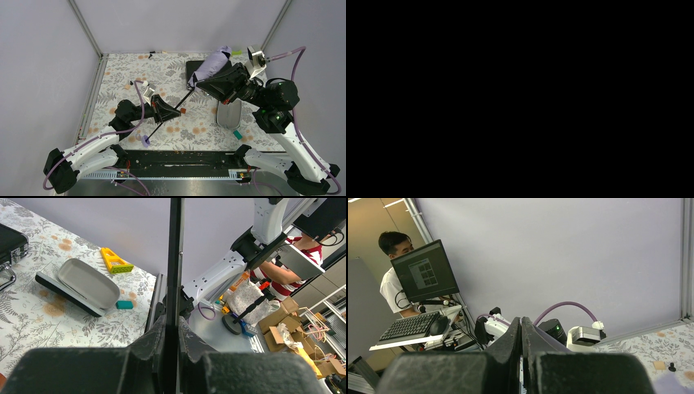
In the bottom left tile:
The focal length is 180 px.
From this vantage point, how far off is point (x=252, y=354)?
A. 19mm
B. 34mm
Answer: B
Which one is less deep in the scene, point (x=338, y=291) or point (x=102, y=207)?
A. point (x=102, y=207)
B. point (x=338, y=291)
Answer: A
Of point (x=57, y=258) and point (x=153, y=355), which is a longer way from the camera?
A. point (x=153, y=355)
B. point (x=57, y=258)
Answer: B
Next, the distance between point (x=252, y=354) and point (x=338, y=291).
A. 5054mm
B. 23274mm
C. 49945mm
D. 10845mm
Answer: A
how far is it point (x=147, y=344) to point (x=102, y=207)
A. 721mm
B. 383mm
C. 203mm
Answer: A
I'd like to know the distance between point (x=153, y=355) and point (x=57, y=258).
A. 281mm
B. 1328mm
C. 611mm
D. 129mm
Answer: C
